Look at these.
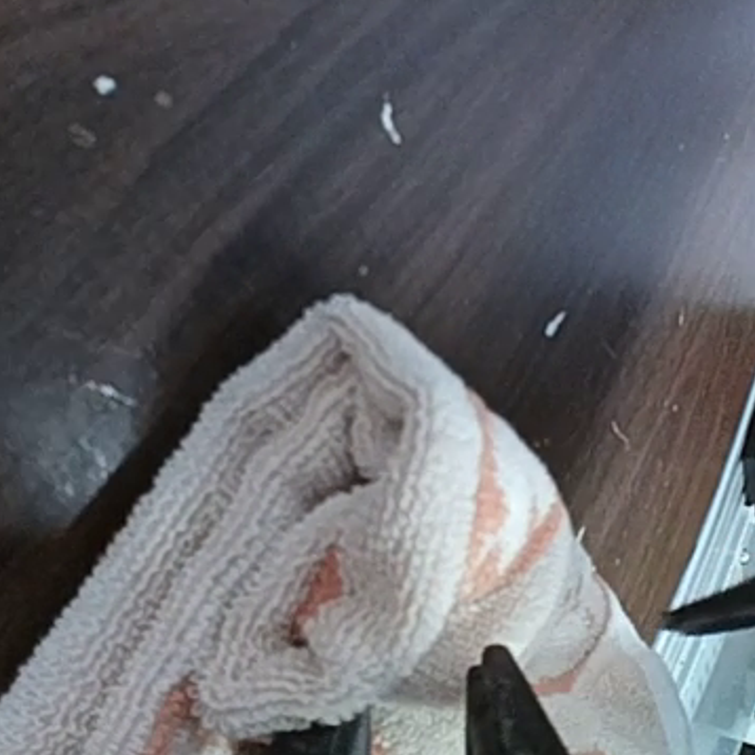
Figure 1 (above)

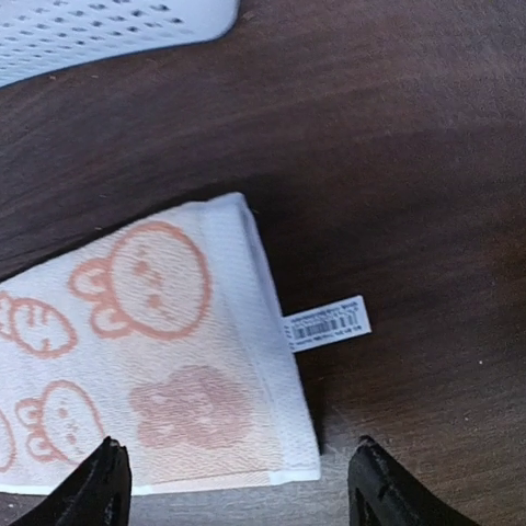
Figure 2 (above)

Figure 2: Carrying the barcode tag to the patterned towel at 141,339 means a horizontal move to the left in the frame.
